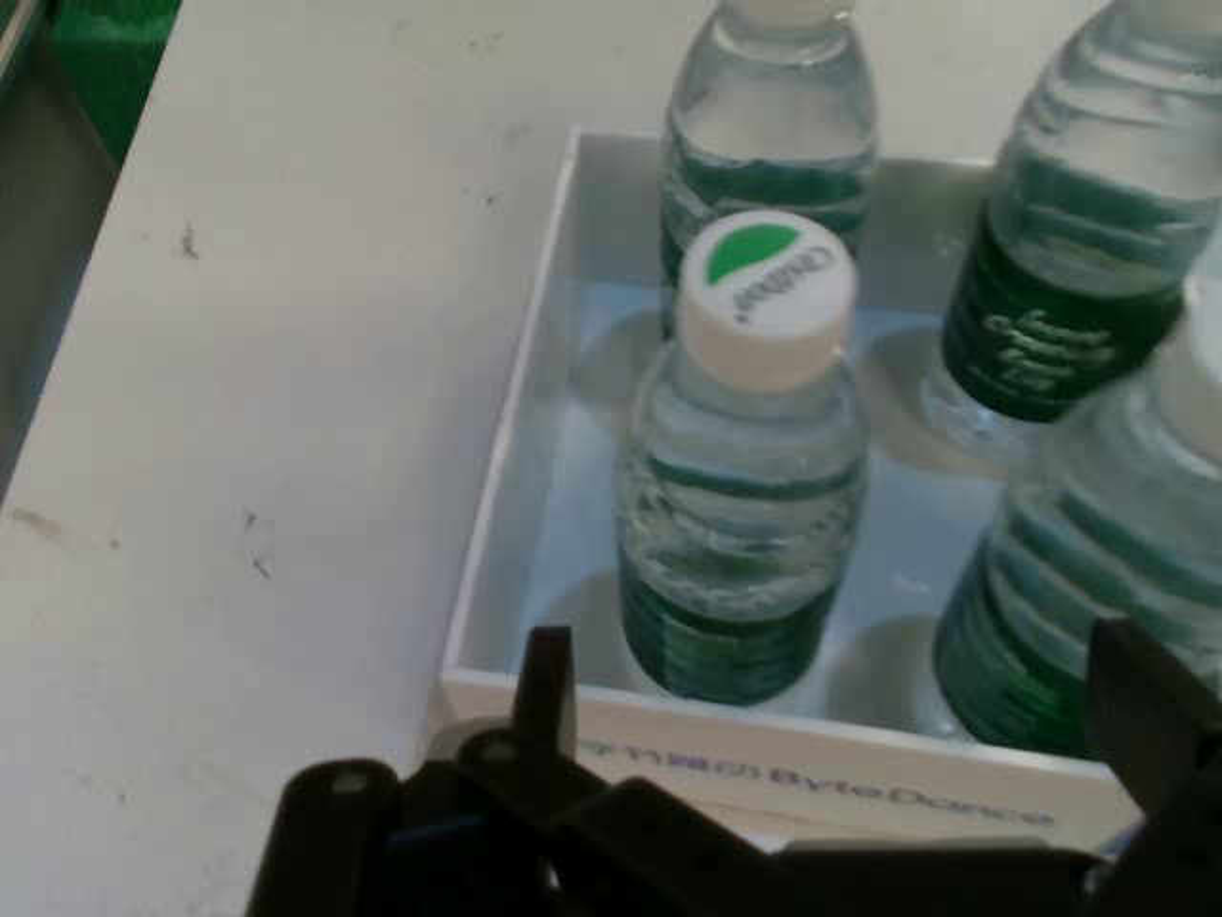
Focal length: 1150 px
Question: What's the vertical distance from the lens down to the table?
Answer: about 35.8 cm

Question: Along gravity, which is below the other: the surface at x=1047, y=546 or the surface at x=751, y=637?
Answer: the surface at x=751, y=637

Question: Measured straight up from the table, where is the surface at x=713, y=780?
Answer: about 2.5 cm

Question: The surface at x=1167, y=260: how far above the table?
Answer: about 11.0 cm

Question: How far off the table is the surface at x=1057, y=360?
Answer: about 6.9 cm

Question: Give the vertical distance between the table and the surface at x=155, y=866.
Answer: about 0.0 cm

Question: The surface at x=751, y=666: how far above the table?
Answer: about 7.2 cm

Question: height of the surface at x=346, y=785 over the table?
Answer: about 23.9 cm

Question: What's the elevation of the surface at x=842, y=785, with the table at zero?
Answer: about 3.9 cm

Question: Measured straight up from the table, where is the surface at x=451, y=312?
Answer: about 0.0 cm

